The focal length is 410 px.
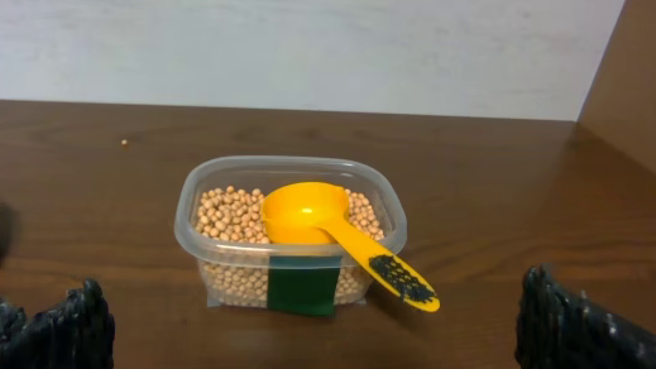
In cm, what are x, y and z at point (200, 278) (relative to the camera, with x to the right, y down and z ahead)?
(-10.1, 7.4, 32.0)

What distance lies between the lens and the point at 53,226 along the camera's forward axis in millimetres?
346

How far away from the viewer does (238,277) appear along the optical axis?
0.267 metres

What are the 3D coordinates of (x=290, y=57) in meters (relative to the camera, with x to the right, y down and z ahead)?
(-0.054, -0.179, 0.572)

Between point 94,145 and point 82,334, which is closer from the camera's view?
point 82,334

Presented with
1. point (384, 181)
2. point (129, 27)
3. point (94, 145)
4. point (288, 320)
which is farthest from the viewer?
point (129, 27)

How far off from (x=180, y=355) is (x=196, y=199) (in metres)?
0.107

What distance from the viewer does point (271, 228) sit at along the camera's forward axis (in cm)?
29.2

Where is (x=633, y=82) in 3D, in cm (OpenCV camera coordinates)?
(43.4, -14.5, 60.1)

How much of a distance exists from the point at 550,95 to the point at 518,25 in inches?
5.39

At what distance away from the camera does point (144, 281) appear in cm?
31.0

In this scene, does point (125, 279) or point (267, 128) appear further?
point (267, 128)

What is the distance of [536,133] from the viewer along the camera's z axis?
0.646 meters

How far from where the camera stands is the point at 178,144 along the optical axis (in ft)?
1.611

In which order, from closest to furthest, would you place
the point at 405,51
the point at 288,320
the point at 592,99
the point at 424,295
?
the point at 424,295 < the point at 288,320 < the point at 405,51 < the point at 592,99

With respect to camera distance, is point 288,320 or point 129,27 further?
point 129,27

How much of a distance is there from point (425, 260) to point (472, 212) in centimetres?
10.3

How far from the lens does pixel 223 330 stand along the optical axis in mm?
283

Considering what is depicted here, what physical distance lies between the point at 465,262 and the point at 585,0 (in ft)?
1.539

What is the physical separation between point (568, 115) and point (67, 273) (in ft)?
2.418

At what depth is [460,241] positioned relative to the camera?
39.7cm

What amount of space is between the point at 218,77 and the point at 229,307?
37.3 cm

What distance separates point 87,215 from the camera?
36.5 centimetres
